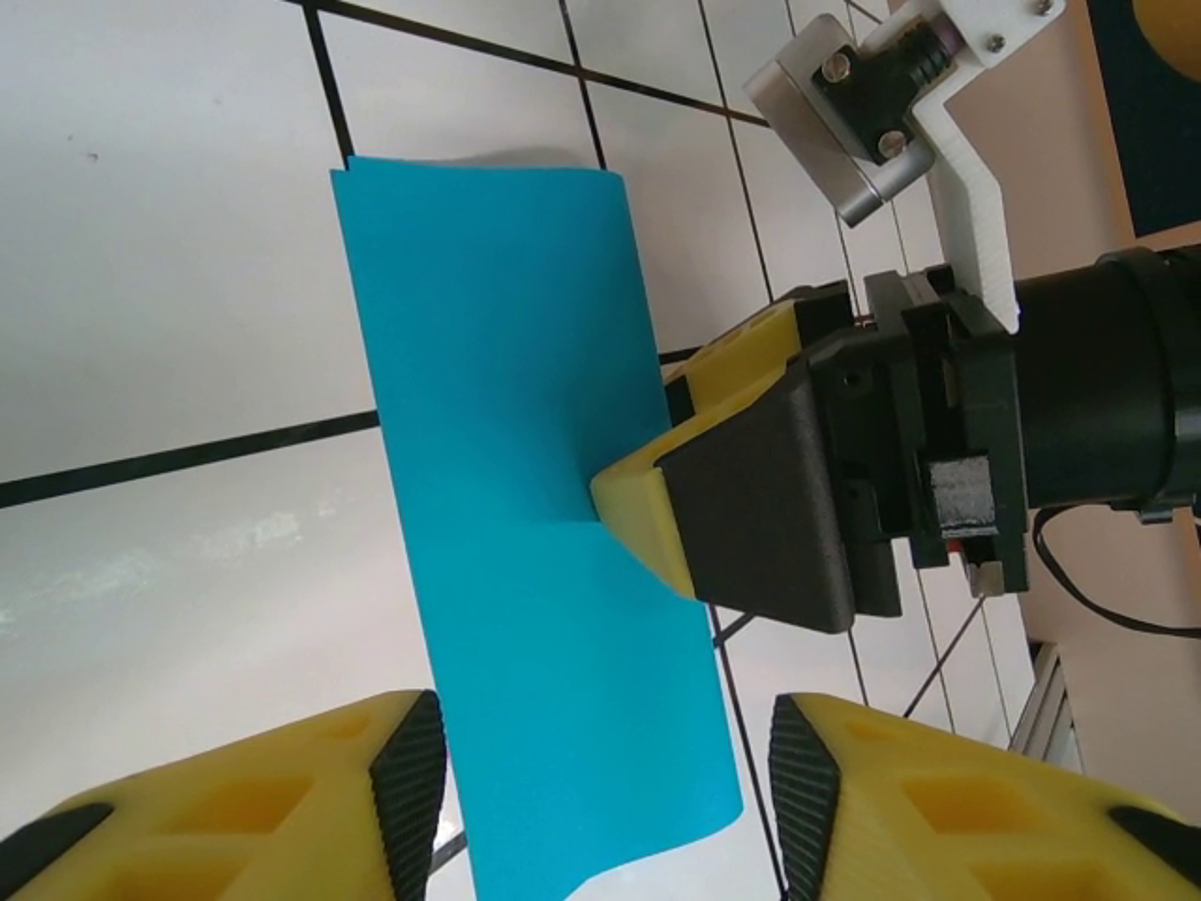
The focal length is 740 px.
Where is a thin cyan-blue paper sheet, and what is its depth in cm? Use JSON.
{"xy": [498, 276], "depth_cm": 20.1}
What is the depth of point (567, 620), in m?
0.202
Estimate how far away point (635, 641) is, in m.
0.218
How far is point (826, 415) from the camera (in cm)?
15.6
